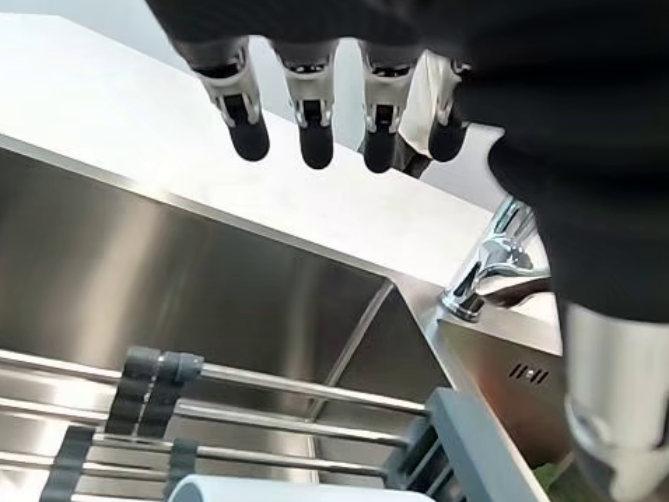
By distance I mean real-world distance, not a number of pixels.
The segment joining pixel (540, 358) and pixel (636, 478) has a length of 360 mm.
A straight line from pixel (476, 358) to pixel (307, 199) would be 286 mm long.
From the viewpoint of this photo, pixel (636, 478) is 77 mm away.
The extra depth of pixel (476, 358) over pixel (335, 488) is 205 mm.
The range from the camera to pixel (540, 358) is 402 mm.
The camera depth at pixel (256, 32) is 84 mm.
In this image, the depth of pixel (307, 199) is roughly 555 mm.
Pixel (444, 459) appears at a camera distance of 240 mm.
